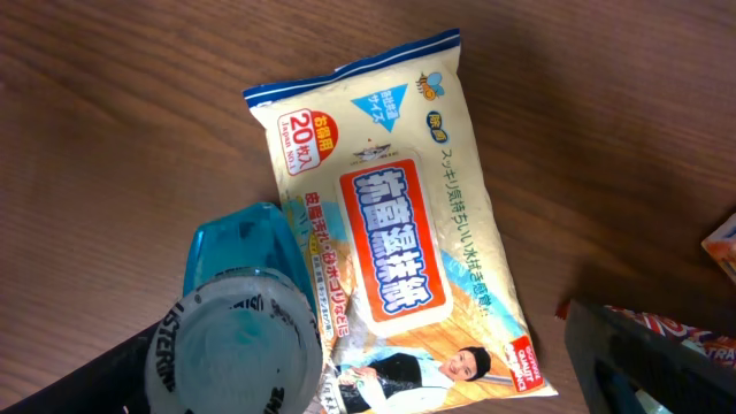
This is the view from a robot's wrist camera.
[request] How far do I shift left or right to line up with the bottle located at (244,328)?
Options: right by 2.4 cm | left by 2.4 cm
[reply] left by 2.4 cm
